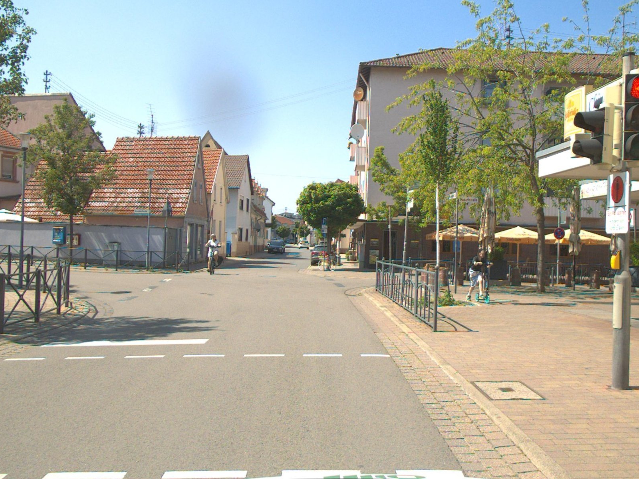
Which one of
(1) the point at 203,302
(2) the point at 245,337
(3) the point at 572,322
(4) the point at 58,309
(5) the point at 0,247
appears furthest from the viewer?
(5) the point at 0,247

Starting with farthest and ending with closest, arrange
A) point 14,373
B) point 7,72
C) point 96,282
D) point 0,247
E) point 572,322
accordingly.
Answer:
point 0,247, point 96,282, point 7,72, point 572,322, point 14,373

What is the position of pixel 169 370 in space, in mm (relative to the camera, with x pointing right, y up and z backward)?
(-1703, -1417, -7403)

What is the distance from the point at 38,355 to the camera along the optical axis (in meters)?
8.58

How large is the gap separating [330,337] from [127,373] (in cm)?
350

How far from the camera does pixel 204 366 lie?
25.3 ft

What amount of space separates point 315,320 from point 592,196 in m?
9.06

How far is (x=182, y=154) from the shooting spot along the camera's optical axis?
40464mm

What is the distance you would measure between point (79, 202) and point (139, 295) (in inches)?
623

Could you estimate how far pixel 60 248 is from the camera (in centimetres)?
3492

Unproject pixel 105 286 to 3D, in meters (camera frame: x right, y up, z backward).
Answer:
(-7.13, -1.49, -21.74)

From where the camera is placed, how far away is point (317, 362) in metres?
7.86

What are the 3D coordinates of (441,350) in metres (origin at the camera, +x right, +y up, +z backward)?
(1.68, -1.45, -8.78)

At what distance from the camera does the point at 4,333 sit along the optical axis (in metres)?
10.5

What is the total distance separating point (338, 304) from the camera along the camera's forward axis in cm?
1607

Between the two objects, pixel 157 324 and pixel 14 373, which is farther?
pixel 157 324

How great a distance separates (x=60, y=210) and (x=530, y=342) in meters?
29.2

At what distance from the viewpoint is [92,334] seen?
10.8 meters

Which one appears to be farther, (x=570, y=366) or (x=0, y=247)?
(x=0, y=247)

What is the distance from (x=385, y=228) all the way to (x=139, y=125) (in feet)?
105

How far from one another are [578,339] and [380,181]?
2547 centimetres

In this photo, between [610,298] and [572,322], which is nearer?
[572,322]

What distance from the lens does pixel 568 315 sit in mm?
12513
